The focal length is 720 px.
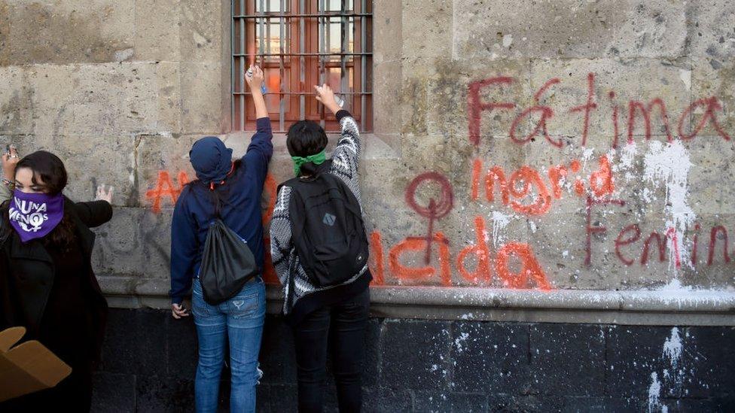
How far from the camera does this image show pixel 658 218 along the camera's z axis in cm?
449

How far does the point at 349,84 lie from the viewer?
4.98 m

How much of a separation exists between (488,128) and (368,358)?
1.68 meters

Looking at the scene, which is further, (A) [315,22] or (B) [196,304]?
(A) [315,22]

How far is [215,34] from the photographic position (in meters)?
4.88

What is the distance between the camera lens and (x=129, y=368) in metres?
4.94

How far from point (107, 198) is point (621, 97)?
337cm

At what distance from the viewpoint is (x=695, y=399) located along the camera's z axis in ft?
14.7

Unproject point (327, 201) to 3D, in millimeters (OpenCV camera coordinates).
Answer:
(-219, -25, 3900)

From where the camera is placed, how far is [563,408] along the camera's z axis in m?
4.54

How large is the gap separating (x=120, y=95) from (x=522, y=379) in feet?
10.8

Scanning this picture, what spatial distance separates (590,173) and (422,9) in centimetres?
149

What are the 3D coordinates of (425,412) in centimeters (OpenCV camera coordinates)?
(38, 134, 465)

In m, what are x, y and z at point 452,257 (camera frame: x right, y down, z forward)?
(0.55, 0.33, 4.64)

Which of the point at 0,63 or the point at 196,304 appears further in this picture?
the point at 0,63

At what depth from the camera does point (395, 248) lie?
468cm

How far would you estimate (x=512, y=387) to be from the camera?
15.0 feet

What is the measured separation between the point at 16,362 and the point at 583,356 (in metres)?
3.21

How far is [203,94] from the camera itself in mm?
4883

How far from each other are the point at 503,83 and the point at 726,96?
1.36 metres
